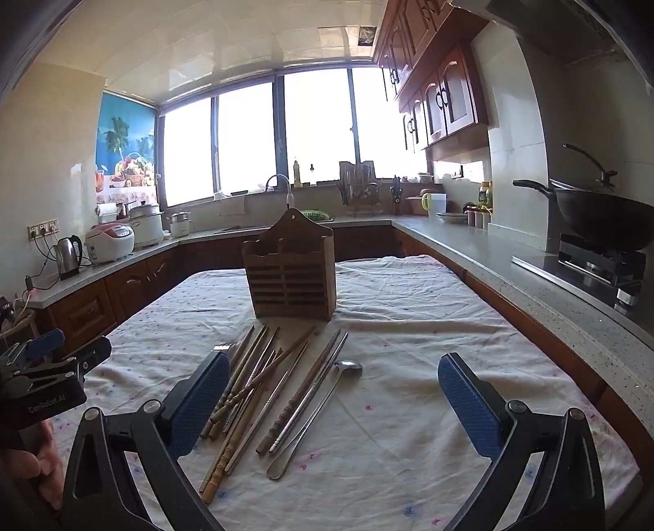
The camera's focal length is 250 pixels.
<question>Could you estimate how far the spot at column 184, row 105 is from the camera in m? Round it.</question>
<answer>1.76m.</answer>
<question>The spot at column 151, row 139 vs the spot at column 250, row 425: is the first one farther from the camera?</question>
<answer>Yes.</answer>
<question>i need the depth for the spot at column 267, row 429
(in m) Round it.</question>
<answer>0.20m.</answer>
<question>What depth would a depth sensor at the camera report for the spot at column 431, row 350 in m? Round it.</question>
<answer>0.30m.</answer>
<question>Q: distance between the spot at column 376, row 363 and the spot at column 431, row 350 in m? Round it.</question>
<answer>0.08m.</answer>
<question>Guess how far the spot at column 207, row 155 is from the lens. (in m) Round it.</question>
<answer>1.98m.</answer>
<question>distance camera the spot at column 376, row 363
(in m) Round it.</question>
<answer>0.29m.</answer>
